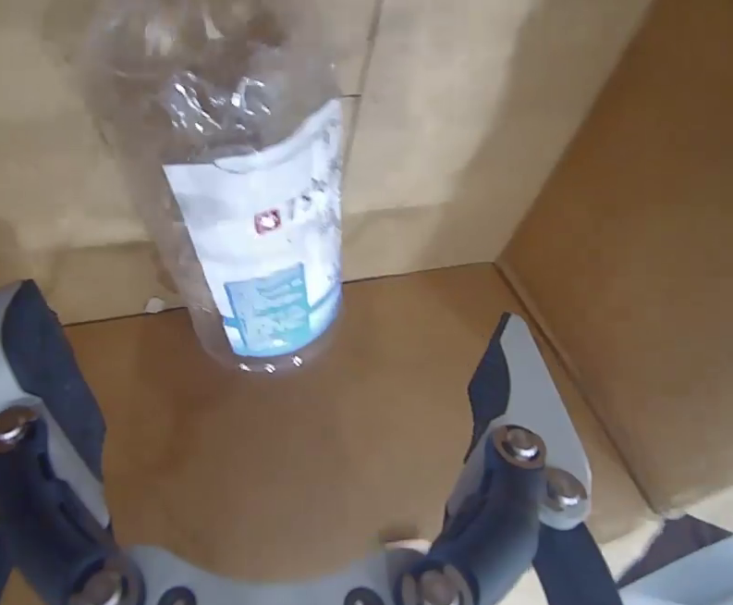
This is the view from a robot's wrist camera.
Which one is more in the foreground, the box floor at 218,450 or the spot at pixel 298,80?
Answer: The spot at pixel 298,80 is nearer the lens.
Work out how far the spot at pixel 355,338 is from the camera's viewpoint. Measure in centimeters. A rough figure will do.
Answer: The spot at pixel 355,338 sits about 24 cm away.
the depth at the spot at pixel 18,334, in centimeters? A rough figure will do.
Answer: 8 cm or so.
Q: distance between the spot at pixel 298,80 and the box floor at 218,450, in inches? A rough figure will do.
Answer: Roughly 6 in.
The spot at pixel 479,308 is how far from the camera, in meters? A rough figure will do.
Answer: The depth is 0.27 m.
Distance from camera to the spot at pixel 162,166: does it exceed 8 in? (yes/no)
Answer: no
